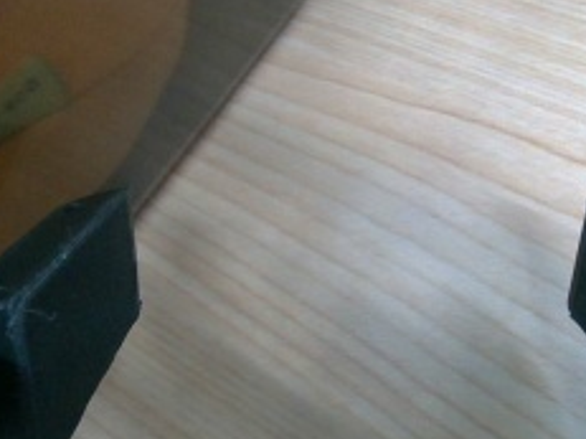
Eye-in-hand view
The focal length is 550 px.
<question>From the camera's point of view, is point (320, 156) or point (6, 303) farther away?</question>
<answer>Point (320, 156).</answer>
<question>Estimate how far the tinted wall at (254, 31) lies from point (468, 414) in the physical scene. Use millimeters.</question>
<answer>111 mm.</answer>
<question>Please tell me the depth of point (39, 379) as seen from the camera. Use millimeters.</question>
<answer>66 mm.</answer>
